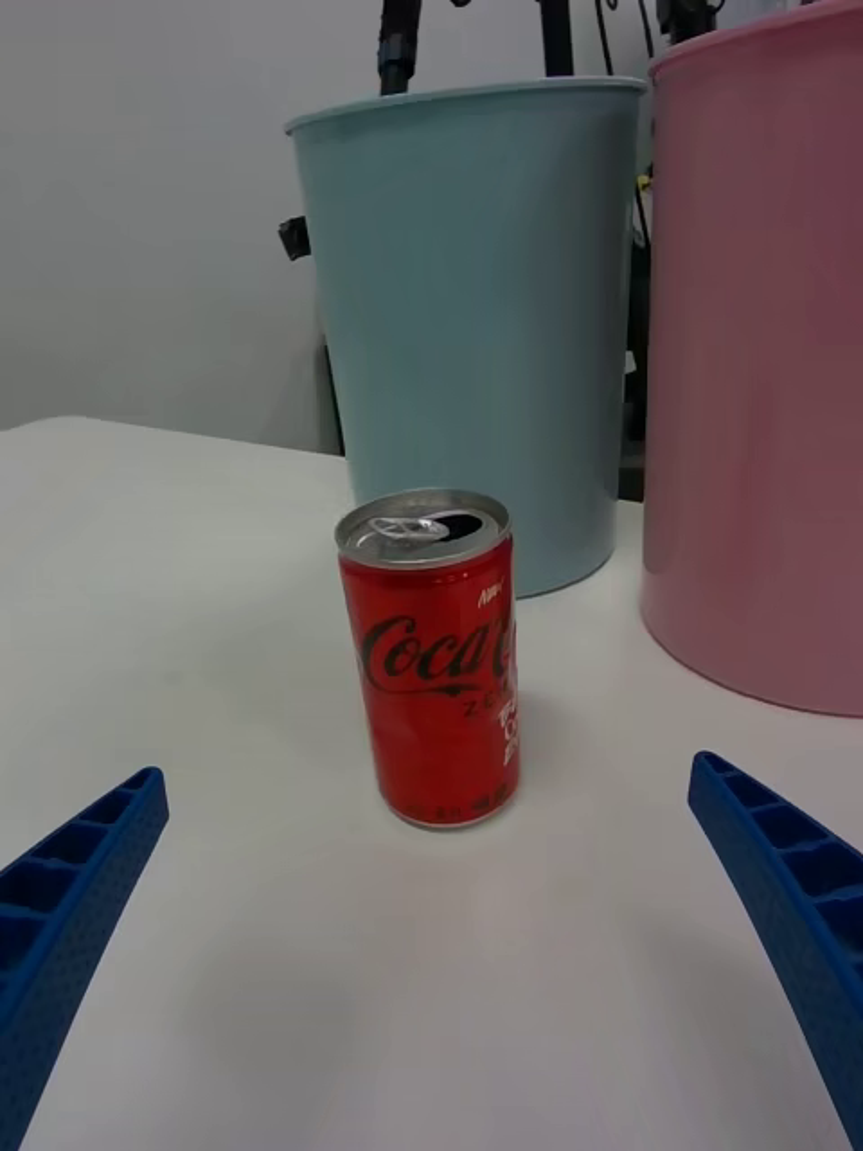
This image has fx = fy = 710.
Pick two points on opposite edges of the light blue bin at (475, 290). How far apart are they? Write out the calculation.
Actual size ≈ 14.0 cm
Opposite edges: (332, 359), (625, 328)
Size in the image = √((625 − 332)² + (359 − 328)²) = 295 px
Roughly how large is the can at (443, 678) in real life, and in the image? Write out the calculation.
Actual size ≈ 10.9 cm
Opposite edges: (417, 492), (464, 823)
Size in the image = √((464 − 417)² + (823 − 492)²) = 334 px
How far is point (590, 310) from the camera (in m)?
0.304
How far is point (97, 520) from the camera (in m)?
0.518
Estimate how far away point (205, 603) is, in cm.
39.2
